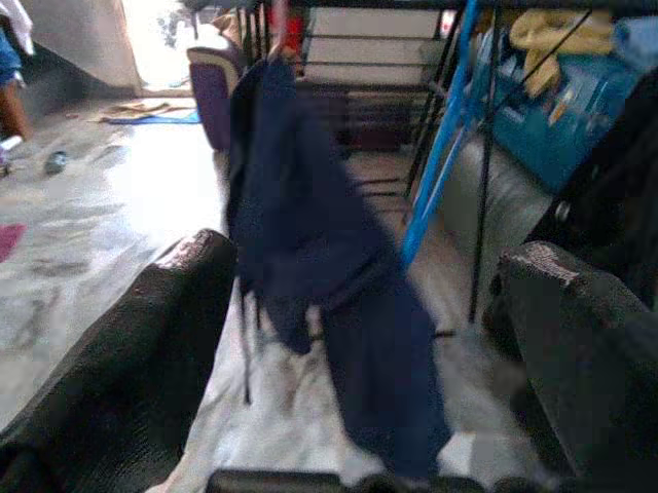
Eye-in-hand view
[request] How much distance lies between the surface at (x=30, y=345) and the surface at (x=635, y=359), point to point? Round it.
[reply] 49 inches
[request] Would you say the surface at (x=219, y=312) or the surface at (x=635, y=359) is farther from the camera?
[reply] the surface at (x=219, y=312)
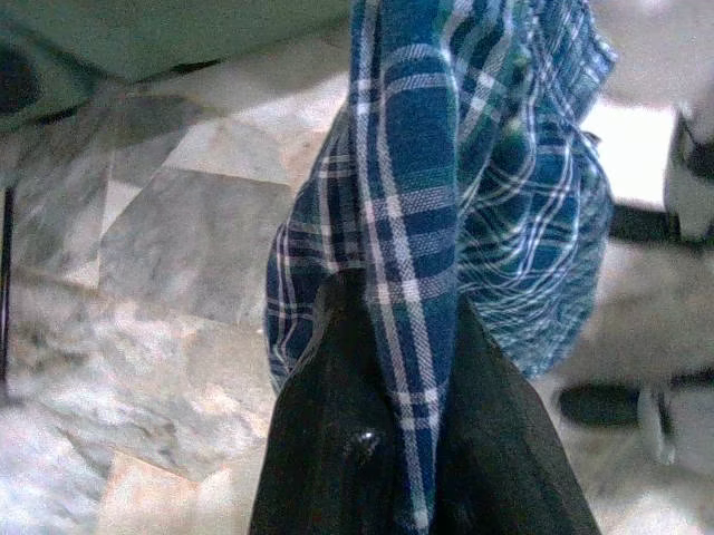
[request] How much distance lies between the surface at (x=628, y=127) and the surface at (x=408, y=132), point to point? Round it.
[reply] 32 inches
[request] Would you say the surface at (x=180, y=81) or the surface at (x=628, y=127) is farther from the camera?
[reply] the surface at (x=180, y=81)
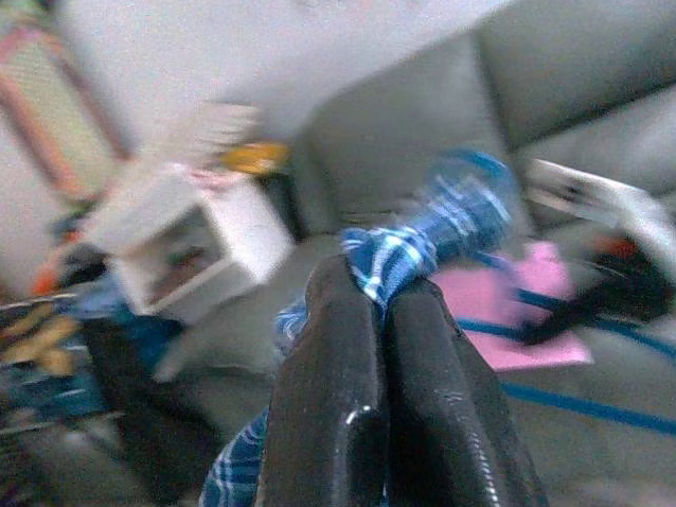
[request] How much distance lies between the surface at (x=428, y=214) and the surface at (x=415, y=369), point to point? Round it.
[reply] 2 inches
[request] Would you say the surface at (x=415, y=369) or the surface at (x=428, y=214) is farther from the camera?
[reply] the surface at (x=428, y=214)
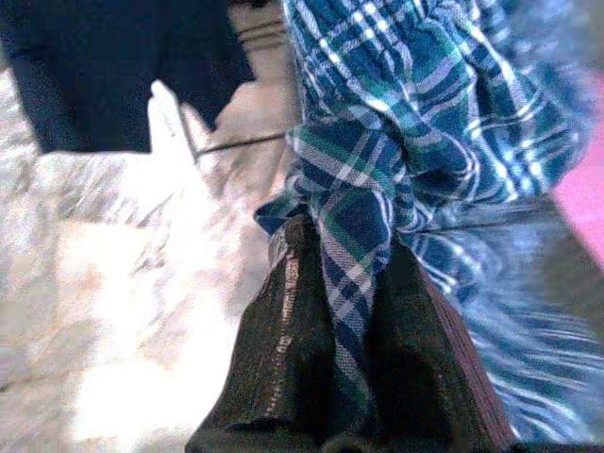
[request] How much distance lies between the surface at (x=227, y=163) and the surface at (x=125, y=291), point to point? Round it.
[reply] 19 inches
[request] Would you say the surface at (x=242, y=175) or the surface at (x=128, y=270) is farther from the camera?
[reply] the surface at (x=242, y=175)
